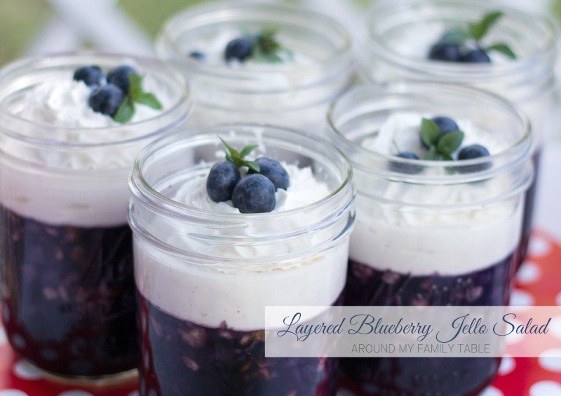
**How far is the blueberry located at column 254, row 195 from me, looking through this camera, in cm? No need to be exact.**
37 cm

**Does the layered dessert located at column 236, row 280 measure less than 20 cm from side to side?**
Yes

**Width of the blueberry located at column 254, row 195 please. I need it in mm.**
15 mm

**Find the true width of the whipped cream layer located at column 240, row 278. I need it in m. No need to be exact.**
0.08 m

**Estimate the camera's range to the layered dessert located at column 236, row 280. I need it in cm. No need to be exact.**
37 cm

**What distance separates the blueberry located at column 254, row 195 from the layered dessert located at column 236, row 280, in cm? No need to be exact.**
3 cm

